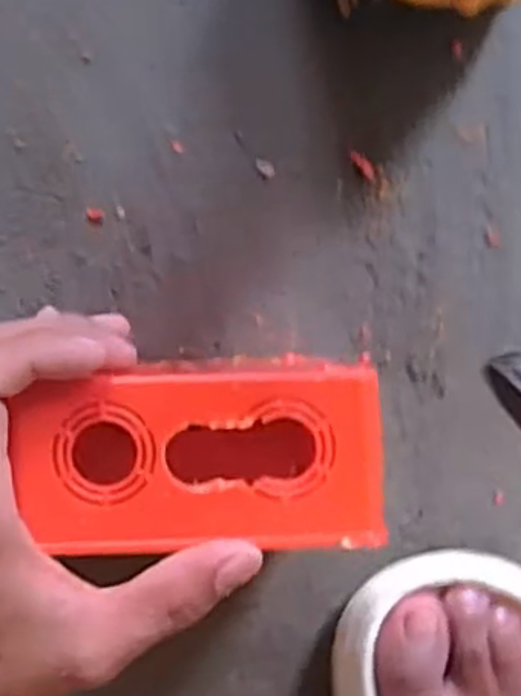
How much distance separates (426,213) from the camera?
0.412 m

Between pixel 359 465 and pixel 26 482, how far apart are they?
105 millimetres

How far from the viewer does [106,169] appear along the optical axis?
1.288ft

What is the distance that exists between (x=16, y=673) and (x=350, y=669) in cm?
17.8

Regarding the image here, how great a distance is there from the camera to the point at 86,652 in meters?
0.274

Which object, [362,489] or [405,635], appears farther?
[405,635]

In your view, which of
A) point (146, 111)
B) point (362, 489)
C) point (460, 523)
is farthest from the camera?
point (460, 523)

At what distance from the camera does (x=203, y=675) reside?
428 millimetres

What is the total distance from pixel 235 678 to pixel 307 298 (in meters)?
0.180

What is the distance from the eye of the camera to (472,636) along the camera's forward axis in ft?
1.317

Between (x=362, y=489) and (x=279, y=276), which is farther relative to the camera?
(x=279, y=276)

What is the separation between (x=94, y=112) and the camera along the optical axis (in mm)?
388

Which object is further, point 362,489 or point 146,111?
point 146,111

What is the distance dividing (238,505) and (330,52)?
0.208 meters

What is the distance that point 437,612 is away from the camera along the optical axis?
0.402 m

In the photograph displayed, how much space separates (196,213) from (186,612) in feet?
0.606

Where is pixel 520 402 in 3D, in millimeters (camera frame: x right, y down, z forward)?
(74, 16, 272)

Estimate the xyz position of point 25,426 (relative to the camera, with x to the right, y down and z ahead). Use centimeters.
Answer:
(-7.4, 2.5, 28.6)

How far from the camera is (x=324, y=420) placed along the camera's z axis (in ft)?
0.964

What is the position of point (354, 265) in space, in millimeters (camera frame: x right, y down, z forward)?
(41, -36, 413)

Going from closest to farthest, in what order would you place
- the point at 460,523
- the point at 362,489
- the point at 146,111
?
the point at 362,489 → the point at 146,111 → the point at 460,523

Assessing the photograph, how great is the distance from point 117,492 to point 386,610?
0.161 meters

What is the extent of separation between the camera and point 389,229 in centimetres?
41.2
